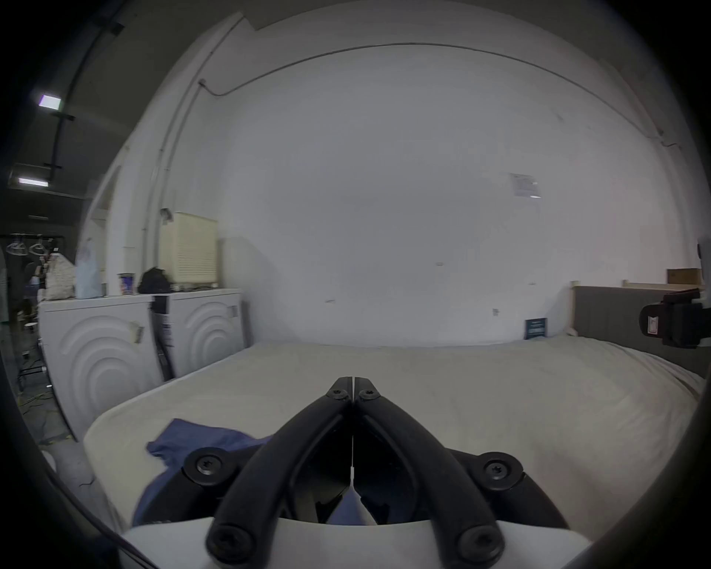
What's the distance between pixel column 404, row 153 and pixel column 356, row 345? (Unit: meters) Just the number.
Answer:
1.225
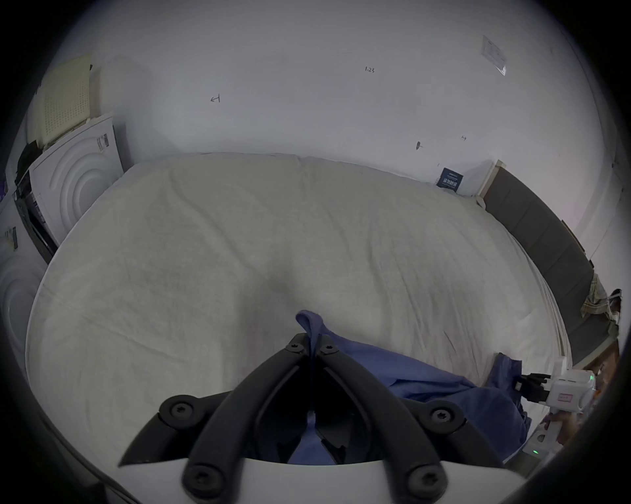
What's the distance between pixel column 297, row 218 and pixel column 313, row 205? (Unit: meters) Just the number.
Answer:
0.073
